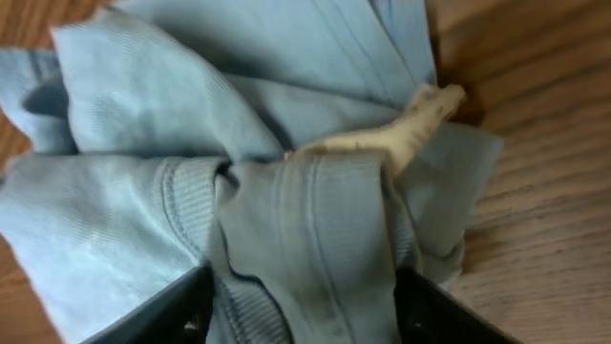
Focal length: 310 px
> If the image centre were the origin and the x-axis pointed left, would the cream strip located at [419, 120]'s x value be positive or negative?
negative
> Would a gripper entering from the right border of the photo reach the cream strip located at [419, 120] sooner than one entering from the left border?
yes
